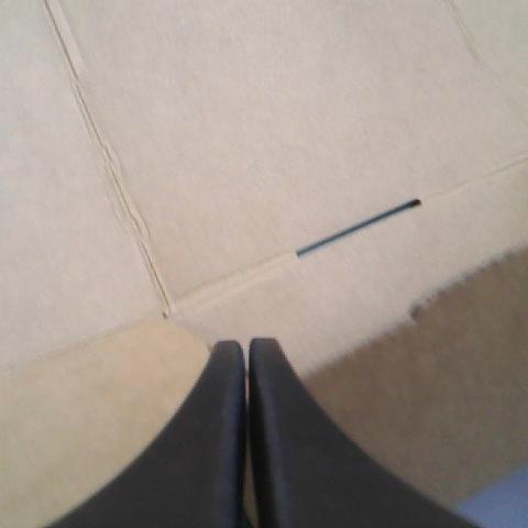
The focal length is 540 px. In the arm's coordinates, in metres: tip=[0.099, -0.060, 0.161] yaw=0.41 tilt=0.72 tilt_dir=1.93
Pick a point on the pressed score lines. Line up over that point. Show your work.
Pressed score lines: at (109, 165)
Going straight down, the gripper lands at: (237, 405)
Offset right in the image ≈ -0.056 m
Offset up in the image ≈ 0.105 m
Image right, in the arm's axes = (cos(yaw), sin(yaw)) = (cos(0.41), sin(0.41)) = (0.917, 0.399)
Image up, in the arm's axes = (-sin(yaw), cos(yaw)) = (-0.399, 0.917)
Move = offset right × image right + offset up × image up = -0.056 × (0.917, 0.399) + 0.105 × (-0.399, 0.917) = (-0.093, 0.074) m
Target = tip + move = (0.099, -0.060) + (-0.093, 0.074) = (0.006, 0.014) m
Length of the move = √((-0.093)² + 0.074²) = 0.119 m
Lined up before the move (within 0.02 m)? 0.119 ≥ 0.02, so no
